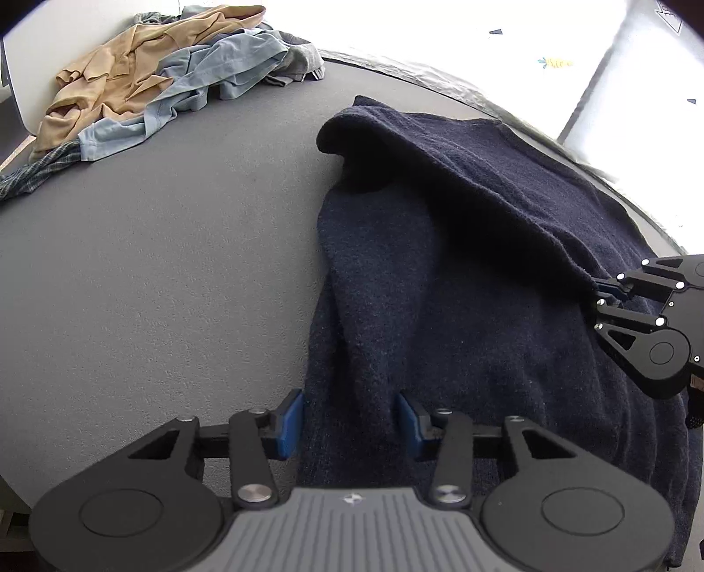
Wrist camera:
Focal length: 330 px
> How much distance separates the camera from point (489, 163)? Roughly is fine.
33 centimetres.
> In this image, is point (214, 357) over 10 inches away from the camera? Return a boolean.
False
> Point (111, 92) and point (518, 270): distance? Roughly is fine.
53 centimetres.
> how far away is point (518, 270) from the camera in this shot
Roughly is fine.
22 centimetres.
